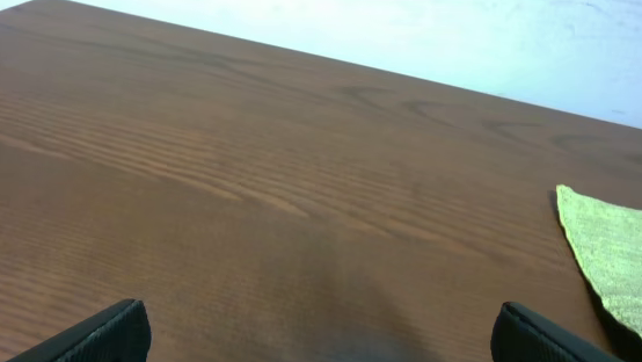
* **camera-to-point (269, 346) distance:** 23.6 centimetres
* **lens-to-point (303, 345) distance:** 24.1 centimetres
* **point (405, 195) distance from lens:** 37.2 centimetres
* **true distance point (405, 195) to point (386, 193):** 1.9 centimetres
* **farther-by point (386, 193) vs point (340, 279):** 8.5 centimetres
